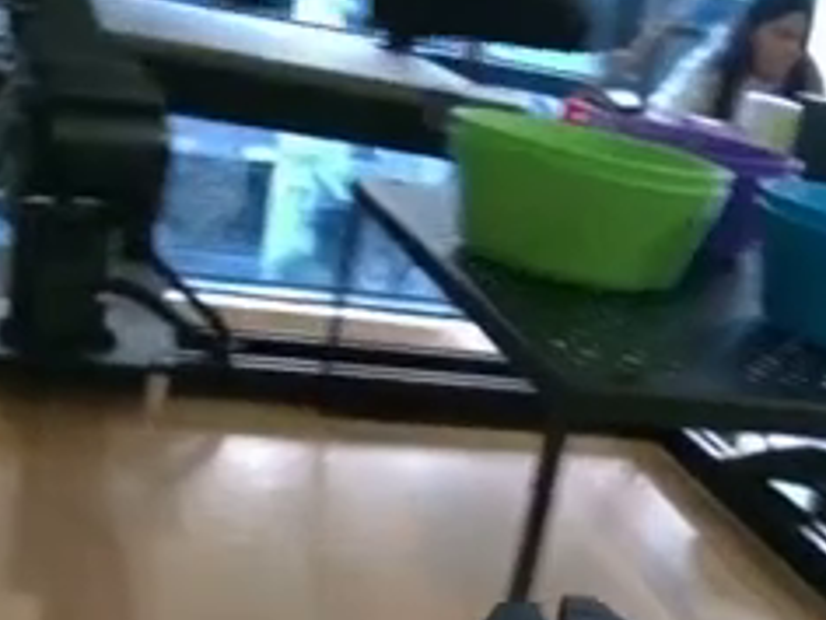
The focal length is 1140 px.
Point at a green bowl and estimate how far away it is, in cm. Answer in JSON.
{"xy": [589, 204], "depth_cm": 44.4}
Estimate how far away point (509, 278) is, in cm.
46.0
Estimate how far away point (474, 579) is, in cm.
51.4
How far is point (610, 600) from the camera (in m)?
0.518
